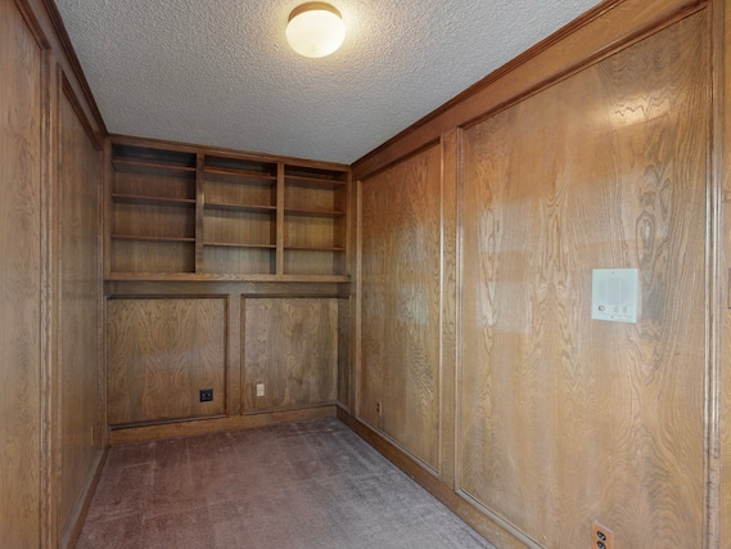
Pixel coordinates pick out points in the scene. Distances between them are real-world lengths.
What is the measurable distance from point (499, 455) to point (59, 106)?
2.55 meters

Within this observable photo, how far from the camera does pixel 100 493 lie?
2681 millimetres

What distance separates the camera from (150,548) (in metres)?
2.15

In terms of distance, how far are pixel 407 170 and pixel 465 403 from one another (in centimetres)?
158

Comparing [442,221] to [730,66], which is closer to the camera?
[730,66]

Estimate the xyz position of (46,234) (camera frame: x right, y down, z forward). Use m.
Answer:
(-1.26, -0.16, 1.79)

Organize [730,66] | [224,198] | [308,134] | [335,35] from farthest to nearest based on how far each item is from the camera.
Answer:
1. [224,198]
2. [308,134]
3. [335,35]
4. [730,66]

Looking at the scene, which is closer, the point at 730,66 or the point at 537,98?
the point at 730,66

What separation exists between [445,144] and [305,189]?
194 centimetres

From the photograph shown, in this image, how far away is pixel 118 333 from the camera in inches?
137

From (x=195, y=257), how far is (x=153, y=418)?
133cm

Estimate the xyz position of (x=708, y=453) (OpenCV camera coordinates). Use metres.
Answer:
(1.04, 0.54, 1.28)

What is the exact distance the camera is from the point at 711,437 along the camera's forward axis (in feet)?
4.16

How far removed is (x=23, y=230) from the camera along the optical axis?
1.56m

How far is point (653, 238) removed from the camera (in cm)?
145

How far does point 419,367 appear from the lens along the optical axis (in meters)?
2.85

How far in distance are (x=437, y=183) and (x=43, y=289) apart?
202cm

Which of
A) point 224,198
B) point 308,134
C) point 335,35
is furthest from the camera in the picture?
point 224,198

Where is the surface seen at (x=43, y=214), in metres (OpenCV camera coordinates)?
(-1.26, -0.24, 1.77)

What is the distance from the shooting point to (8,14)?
4.53 feet

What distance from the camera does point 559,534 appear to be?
5.89 feet

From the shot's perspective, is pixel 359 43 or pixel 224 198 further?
pixel 224 198

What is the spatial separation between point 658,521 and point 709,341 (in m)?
0.65
